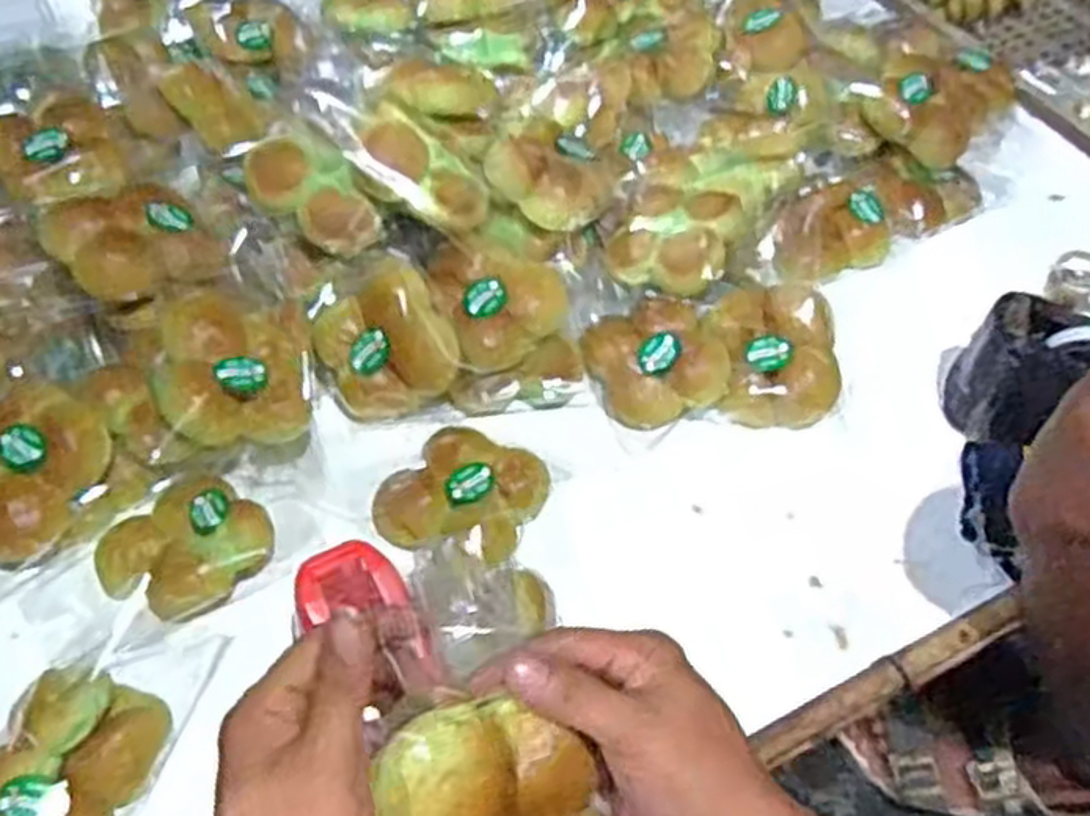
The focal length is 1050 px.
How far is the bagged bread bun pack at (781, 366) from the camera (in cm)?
87.2
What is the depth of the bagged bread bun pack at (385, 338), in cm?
82.6
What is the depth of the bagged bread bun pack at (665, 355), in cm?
86.2
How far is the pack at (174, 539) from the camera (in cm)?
74.0
